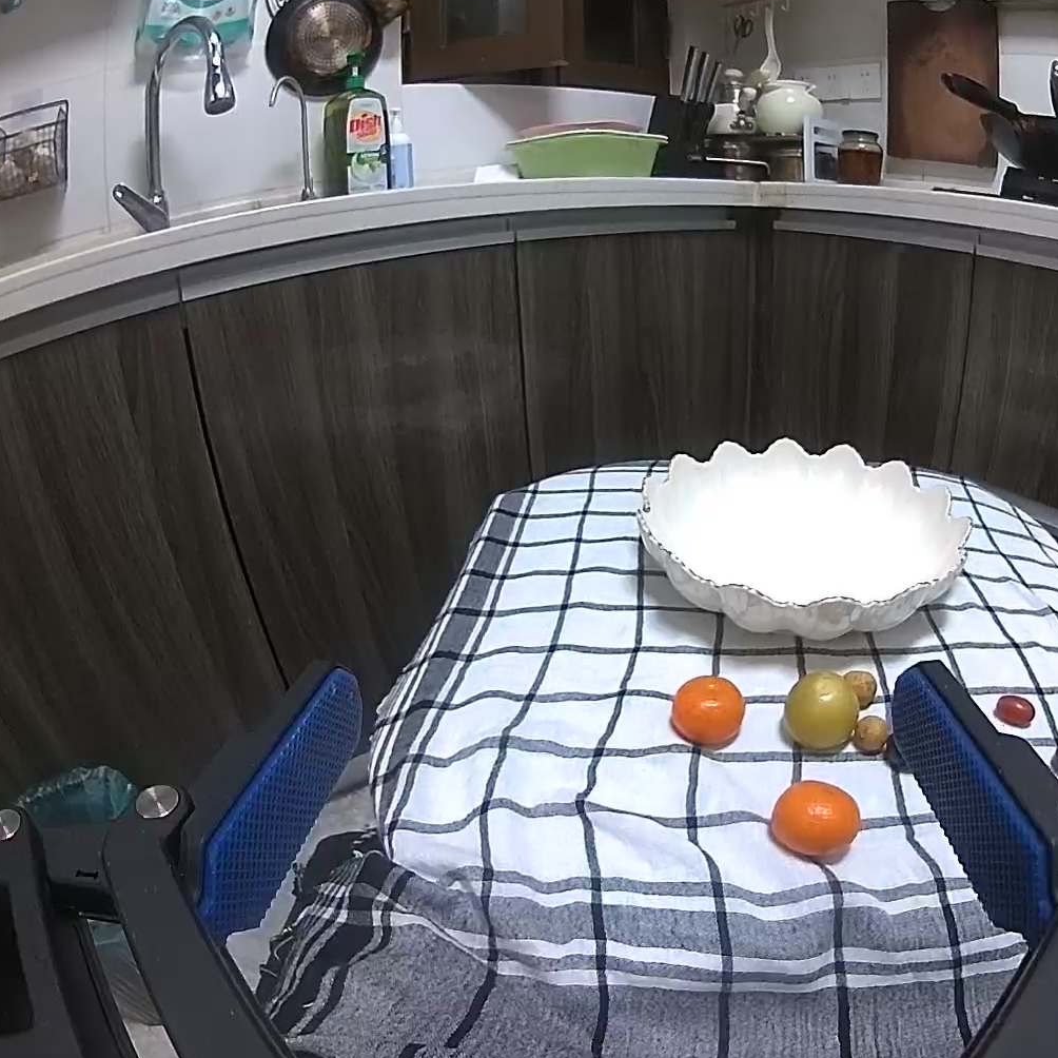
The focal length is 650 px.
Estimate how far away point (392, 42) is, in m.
1.00
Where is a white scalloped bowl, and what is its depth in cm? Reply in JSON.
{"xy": [788, 542], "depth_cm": 59.4}
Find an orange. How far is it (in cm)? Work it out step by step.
Position in the image: (706, 712)
Edges: (671, 711), (744, 711)
Apparent size = 744 - 671 = 73 px
Actual size ~ 4.4 cm
Distance from the camera = focal length * actual size / apparent size = 650 * 4.4 / 73 = 39.2 cm
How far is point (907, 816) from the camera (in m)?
0.31
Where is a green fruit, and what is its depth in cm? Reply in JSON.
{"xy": [823, 708], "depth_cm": 35.5}
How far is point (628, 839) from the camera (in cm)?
30.9
